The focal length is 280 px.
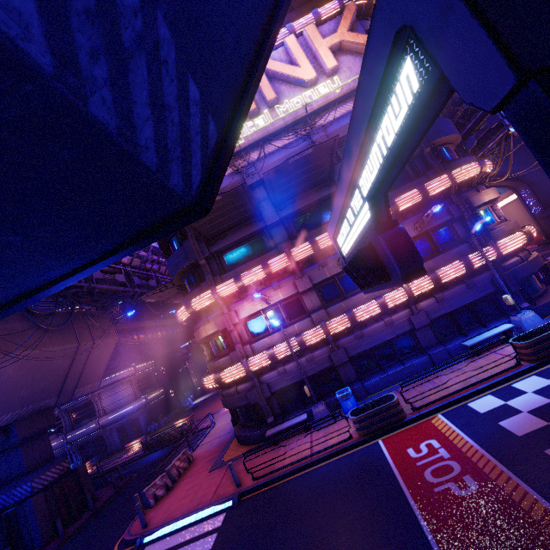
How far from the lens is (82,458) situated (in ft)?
116

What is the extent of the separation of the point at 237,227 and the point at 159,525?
15406 millimetres

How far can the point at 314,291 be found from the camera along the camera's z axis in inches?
671

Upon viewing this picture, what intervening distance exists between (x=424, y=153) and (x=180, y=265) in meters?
16.8

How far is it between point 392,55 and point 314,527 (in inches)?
444

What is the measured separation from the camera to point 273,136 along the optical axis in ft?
57.7

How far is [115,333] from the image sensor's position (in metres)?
25.2

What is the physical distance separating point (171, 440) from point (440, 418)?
25.3m

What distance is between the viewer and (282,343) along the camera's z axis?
15867 mm

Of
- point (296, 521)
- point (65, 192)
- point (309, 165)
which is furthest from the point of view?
point (309, 165)

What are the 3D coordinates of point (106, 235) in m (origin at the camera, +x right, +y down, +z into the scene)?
(-1.56, -0.37, 2.54)

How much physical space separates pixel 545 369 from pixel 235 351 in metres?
14.2

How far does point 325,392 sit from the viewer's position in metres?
16.5

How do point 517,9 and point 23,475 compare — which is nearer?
point 517,9

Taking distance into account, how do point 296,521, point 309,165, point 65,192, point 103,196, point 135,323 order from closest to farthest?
point 65,192 → point 103,196 → point 296,521 → point 309,165 → point 135,323

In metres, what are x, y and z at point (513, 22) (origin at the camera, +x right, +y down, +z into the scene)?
(0.94, -0.99, 1.08)

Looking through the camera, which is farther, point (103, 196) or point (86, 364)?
point (86, 364)

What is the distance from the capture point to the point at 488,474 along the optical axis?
7391mm

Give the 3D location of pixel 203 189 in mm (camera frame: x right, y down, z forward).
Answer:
(-715, -851, 2738)

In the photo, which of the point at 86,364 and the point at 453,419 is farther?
the point at 86,364

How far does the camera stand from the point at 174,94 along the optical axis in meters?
1.94

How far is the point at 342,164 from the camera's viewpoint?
338 centimetres

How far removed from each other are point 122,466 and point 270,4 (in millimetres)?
35268
